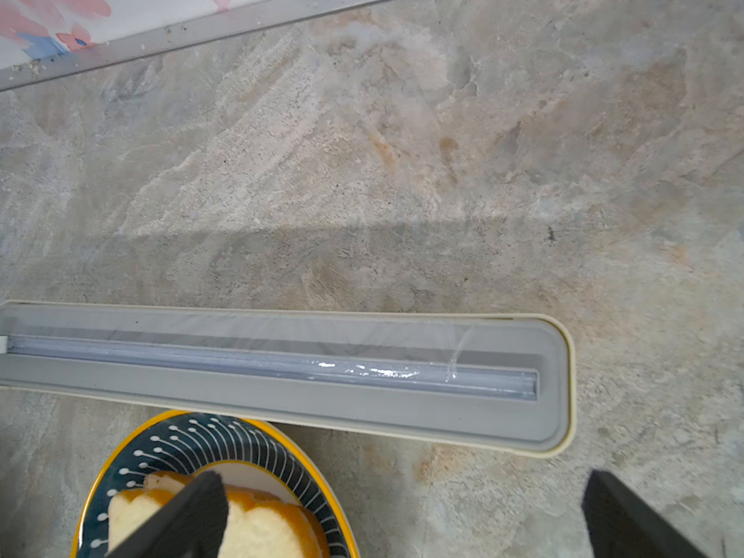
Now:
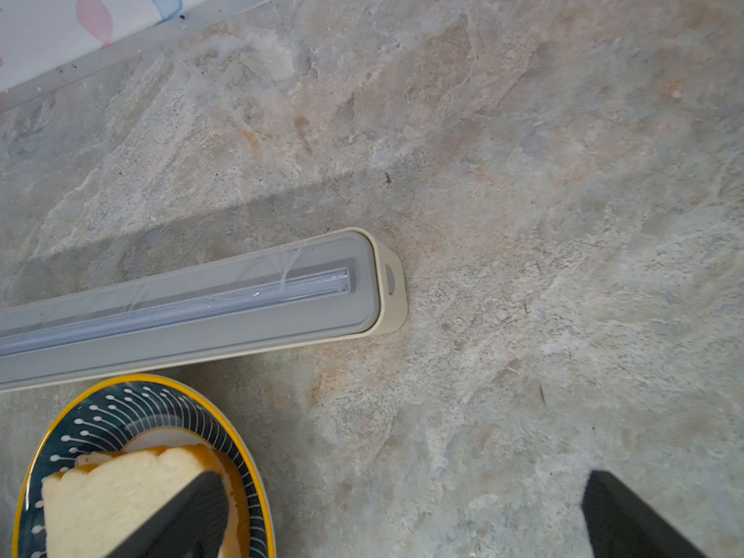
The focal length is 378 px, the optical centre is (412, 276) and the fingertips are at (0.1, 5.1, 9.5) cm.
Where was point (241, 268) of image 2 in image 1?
[389, 330]
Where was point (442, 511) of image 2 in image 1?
out of view
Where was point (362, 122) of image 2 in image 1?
[527, 159]
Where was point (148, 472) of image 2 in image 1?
[233, 527]
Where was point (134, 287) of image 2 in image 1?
[253, 319]
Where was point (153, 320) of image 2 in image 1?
[273, 368]
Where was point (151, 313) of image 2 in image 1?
[272, 360]
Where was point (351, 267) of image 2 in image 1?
[540, 369]
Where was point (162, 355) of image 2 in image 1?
[275, 409]
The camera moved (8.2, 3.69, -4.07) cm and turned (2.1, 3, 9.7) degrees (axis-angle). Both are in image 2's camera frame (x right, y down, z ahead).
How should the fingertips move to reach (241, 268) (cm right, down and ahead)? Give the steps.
Same point in image 1: (389, 330)
Lens distortion: small
Corrected for the turn = (389, 330) rotated by (-2.1, -3, -9.7) degrees = (380, 349)
Parallax in x = 380 - 241 = 139 px
Pixels from centre = 380 - 412 = -32 px
Depth = (focal length · move right - pixels from centre · move ahead) / parallax = (378 · 8.2 - (-32) · (-4.07)) / 139 = (3099.6 - 130.24) / 139 = 2969.36 / 139 = 21.4 cm
Right of the camera = (x - centre x) · depth / focal length = (241 - 412) · 21.4 / 378 = -9.7 cm
Down from the camera = (y - centre y) · depth / focal length = (268 - 276) · 21.4 / 378 = -0.5 cm
Offset = (right, down, depth) - fingertips = (-9.7, -0.5, 21.4) - (0.1, 5.1, 9.5) = (-9.8, -5.6, 11.9) cm
Between the fingers? no
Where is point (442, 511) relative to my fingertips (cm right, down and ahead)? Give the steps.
Same point in image 1: out of view, so can't triangulate
Depth ≈ 23.3 cm
Right of the camera ≈ 1.9 cm
Down from the camera ≈ 13.6 cm
Offset = (right, down, depth) - fingertips = (1.9, 13.6, 23.3) - (0.1, 5.1, 9.5) = (1.8, 8.5, 13.8) cm
Between the fingers? no
